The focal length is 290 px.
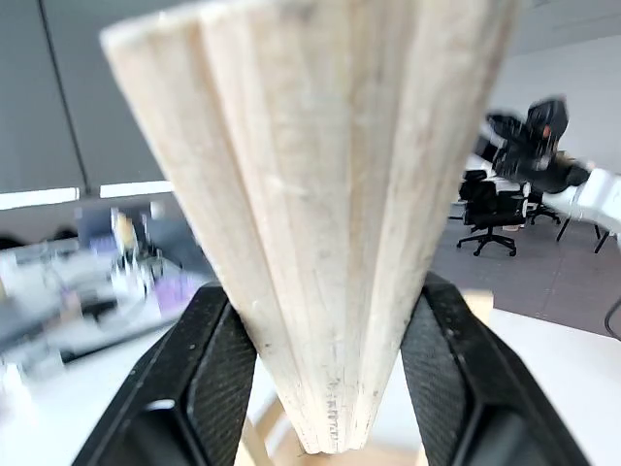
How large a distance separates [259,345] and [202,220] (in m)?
0.04

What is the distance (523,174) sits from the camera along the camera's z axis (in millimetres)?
407

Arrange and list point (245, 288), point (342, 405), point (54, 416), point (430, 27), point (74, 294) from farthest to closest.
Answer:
point (74, 294), point (54, 416), point (342, 405), point (245, 288), point (430, 27)

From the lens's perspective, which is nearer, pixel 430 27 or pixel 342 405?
pixel 430 27

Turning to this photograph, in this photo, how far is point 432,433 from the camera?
0.220ft

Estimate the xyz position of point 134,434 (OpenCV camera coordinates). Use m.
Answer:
(-0.031, 0.030, 0.049)

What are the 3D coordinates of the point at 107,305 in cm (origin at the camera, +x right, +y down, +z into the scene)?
(-58.2, 14.5, 80.5)

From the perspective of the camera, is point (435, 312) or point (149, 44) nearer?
point (149, 44)

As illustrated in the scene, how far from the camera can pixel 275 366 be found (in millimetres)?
88

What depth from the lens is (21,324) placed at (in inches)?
26.47

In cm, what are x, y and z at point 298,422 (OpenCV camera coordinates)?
(-0.9, 6.9, 11.9)

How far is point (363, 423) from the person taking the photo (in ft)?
0.39

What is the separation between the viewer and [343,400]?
3.92 inches

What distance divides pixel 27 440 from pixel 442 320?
2.044 ft

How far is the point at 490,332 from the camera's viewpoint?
0.199 feet

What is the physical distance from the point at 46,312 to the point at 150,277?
0.805 ft

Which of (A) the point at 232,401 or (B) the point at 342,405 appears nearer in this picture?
(A) the point at 232,401

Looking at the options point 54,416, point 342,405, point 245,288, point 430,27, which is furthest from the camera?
point 54,416

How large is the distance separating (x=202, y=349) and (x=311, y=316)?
0.078 feet

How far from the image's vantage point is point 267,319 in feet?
0.23

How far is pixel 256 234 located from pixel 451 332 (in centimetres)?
4.4

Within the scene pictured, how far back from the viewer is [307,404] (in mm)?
104

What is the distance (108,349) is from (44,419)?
19.2 centimetres
